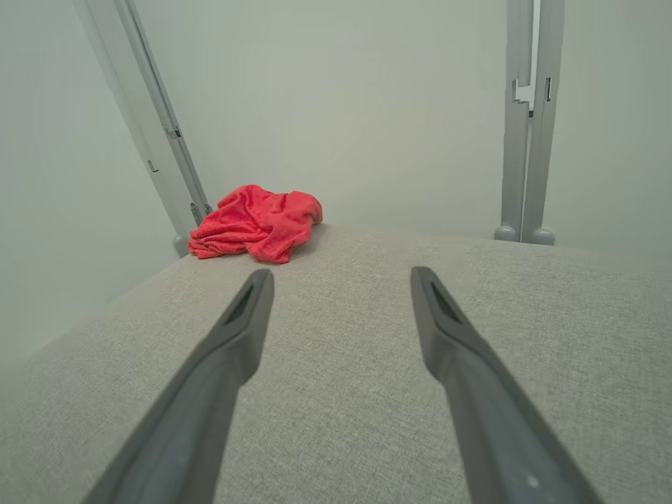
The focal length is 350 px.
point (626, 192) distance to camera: 55cm
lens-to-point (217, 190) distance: 116cm
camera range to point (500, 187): 66cm
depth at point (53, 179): 71cm
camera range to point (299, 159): 90cm
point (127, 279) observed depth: 86cm
